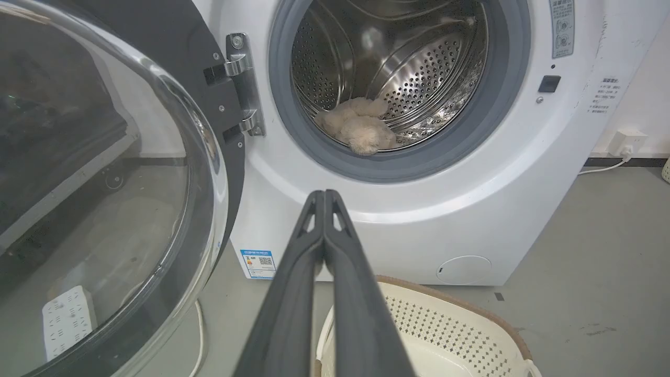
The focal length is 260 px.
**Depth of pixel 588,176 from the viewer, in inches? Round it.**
approximately 36 in

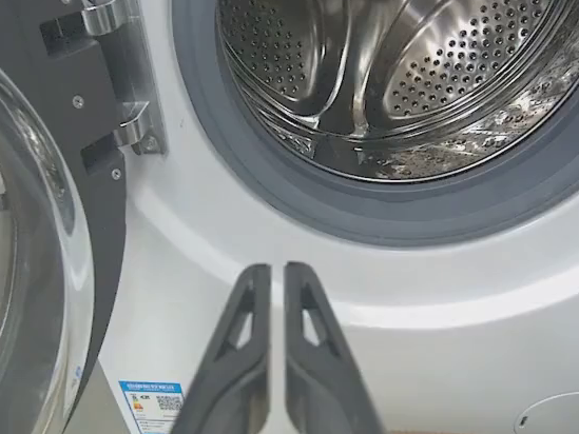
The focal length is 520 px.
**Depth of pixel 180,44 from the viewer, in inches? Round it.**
approximately 14 in

